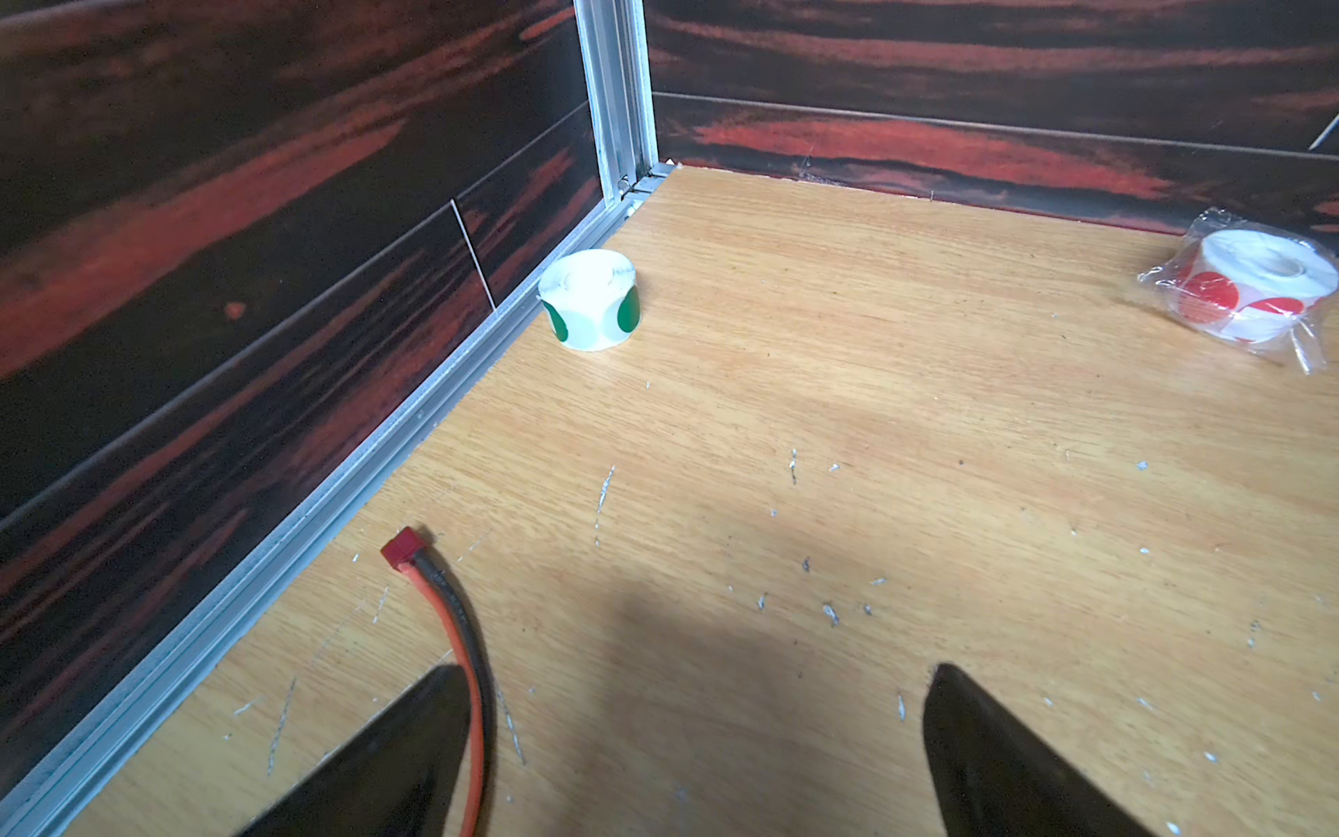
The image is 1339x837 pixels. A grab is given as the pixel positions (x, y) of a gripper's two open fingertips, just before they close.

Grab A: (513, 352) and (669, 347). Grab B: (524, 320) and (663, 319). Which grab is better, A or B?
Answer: B

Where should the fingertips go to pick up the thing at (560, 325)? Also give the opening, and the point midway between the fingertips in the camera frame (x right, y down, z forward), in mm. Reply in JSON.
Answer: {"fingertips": [[531, 329], [656, 299]], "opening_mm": 74, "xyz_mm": [-56, -62, 276]}

